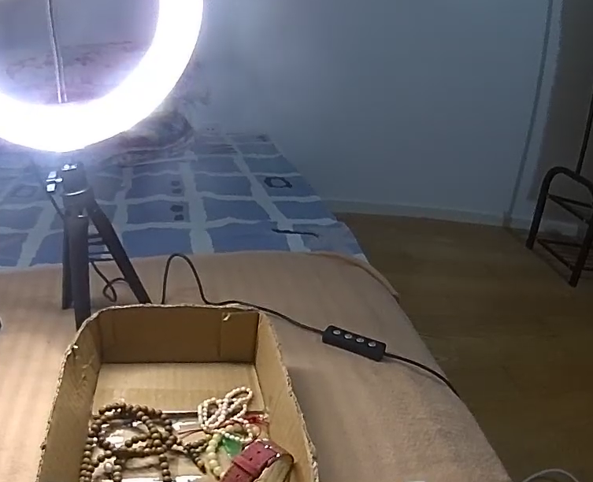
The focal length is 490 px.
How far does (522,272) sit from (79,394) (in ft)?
5.332

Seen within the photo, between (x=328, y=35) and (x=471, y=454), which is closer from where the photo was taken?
(x=471, y=454)

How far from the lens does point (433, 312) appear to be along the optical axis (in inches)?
51.00

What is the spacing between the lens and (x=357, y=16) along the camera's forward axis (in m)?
1.642

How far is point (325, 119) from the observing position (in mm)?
1789

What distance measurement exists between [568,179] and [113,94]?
1.998 meters

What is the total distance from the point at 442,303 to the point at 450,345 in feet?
0.689

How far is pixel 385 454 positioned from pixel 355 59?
1.597 m

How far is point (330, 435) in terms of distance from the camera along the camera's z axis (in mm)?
390

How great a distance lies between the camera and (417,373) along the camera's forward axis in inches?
19.23

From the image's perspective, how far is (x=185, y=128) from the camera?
3.921 ft

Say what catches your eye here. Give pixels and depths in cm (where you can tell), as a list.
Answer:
- red-strapped watch (257, 479)
- small tripod (80, 246): 44.2 cm
- shallow cardboard box (281, 372): 37.6 cm

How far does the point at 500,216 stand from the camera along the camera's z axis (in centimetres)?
209.1

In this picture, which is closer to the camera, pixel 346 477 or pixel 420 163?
pixel 346 477

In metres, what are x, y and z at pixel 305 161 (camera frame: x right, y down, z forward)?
(0.040, -0.307, 1.838)

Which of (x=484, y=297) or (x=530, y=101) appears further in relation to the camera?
(x=530, y=101)

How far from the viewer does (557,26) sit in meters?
1.755

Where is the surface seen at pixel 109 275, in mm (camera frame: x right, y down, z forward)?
(-250, 40, 618)
